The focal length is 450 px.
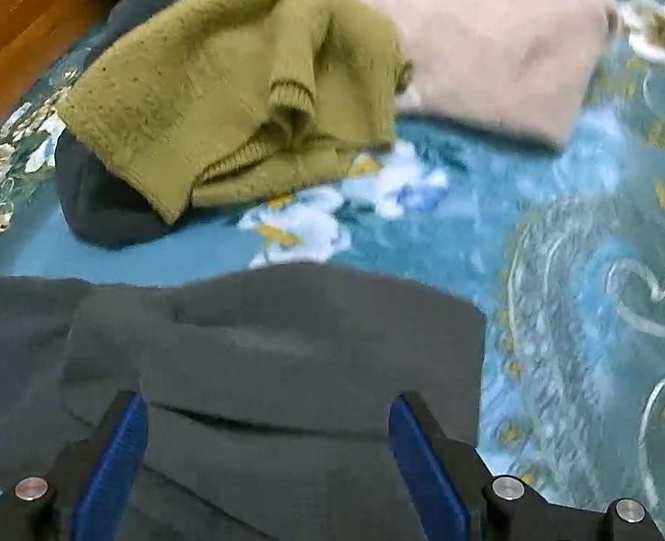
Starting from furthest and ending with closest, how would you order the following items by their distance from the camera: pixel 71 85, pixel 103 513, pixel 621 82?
pixel 71 85 → pixel 621 82 → pixel 103 513

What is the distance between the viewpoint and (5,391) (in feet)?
0.977

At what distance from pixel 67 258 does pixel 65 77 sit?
568 mm

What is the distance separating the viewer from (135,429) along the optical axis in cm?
10.0

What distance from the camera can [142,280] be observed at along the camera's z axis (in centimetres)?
37.4

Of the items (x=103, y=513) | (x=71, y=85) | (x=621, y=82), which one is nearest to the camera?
(x=103, y=513)

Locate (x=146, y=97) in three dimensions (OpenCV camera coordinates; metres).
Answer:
(-0.155, -0.151, 0.343)

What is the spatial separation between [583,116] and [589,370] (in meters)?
0.226

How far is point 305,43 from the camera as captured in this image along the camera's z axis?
0.341 metres

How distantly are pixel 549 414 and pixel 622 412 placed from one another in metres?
0.046

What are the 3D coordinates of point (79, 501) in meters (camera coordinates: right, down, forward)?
(-0.046, 0.044, 0.067)

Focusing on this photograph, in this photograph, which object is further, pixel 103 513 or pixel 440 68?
pixel 440 68

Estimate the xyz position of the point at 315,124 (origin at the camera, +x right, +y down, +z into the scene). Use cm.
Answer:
(-1.2, -12.6, 37.8)

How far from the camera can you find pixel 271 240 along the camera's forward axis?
0.357 m

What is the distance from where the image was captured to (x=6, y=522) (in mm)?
55

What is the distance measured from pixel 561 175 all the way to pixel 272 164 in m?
0.237

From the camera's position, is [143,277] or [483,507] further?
[143,277]

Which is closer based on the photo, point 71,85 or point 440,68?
point 440,68

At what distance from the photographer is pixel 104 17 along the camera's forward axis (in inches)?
35.47

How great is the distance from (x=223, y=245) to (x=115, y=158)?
0.123 metres

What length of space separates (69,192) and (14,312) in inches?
7.35

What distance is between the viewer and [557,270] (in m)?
0.270

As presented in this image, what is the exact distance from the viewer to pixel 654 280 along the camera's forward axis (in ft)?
0.799
